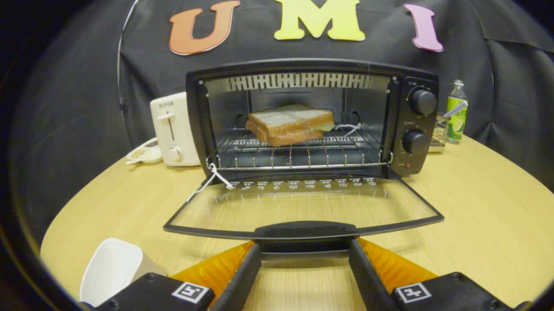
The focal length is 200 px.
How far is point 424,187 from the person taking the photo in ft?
0.762

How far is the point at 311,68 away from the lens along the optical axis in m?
0.201

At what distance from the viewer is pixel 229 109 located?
307 mm

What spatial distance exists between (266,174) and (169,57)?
2.374 feet

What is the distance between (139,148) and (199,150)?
0.357 meters

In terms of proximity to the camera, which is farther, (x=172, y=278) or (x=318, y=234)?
(x=318, y=234)

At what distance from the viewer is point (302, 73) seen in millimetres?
208

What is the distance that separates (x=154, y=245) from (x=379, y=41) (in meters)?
0.867

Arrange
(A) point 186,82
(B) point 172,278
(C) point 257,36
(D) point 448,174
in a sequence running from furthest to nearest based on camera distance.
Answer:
(C) point 257,36
(D) point 448,174
(A) point 186,82
(B) point 172,278

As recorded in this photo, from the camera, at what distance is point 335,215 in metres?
0.204

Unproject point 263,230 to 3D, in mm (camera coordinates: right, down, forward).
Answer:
(-12, 66, 146)

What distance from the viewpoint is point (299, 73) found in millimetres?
212

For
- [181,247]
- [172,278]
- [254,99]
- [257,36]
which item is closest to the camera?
[172,278]

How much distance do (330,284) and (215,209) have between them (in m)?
0.162

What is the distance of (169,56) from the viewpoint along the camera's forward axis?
2.012 ft

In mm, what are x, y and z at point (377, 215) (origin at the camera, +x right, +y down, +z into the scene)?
(111, 76, 196)

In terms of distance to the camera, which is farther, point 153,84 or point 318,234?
point 153,84

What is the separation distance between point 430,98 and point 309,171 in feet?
0.642

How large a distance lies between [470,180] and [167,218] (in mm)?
483

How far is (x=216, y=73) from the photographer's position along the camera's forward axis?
21.0cm

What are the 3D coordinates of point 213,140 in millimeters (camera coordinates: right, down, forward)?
(-82, -23, 253)

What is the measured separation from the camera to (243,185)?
0.274m

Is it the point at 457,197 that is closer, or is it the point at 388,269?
the point at 388,269
